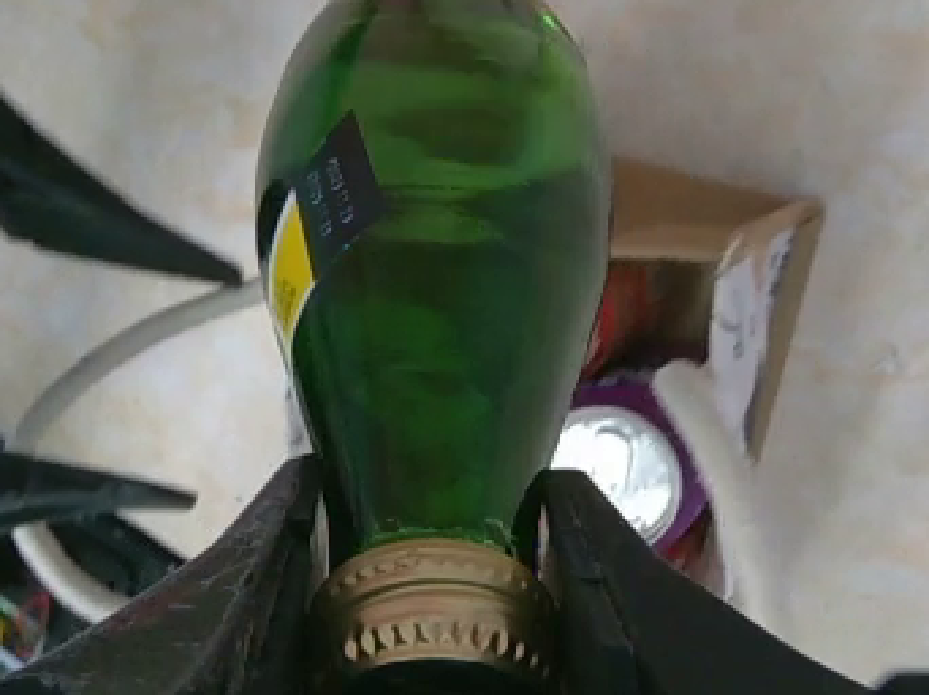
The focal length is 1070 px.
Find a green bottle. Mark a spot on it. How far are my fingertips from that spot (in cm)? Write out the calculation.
Where the fingertips would meet: pixel (445, 463), depth ≈ 14.9 cm
Green bottle: pixel (433, 221), depth ≈ 15.3 cm
Forward = object depth - fingertip depth = 15.3 - 14.9 = 0.4 cm
Right of the fingertips ≈ -0.2 cm
Down from the fingertips ≈ -3.4 cm
Straight-line distance = sqrt(forward^2 + right^2 + down^2) = sqrt(0.4^2 + (-0.2)^2 + (-3.4)^2) = 3.4 cm
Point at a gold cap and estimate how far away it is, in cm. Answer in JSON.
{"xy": [433, 633], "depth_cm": 10.7}
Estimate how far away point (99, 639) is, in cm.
8.3
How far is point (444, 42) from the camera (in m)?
0.178
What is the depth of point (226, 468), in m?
0.582
